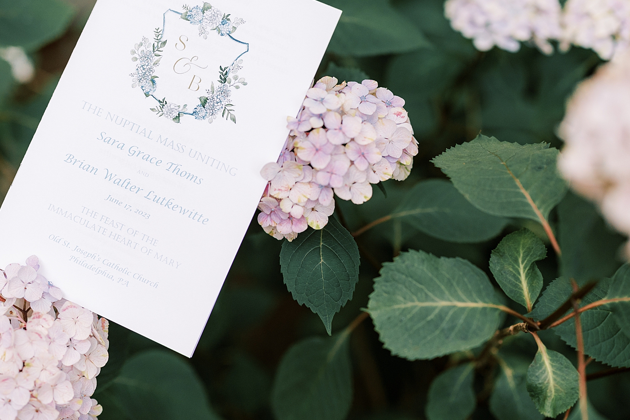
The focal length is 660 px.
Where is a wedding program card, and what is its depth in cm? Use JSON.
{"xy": [163, 139], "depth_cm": 40.5}
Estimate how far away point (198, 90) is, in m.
0.41
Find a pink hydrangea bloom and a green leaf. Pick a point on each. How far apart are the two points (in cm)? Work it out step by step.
Pink hydrangea bloom: at (334, 154), depth ≈ 38.1 cm
Green leaf: at (432, 305), depth ≈ 40.2 cm
Gap in the image plane ≈ 11.1 cm
Depth gap = 40.2 - 38.1 = 2.1 cm
Distance = sqrt(gap in the image plane^2 + depth gap^2) = sqrt(11.1^2 + 2.1^2) = 11.3 cm
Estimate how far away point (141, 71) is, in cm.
41.0
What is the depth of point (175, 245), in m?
0.40
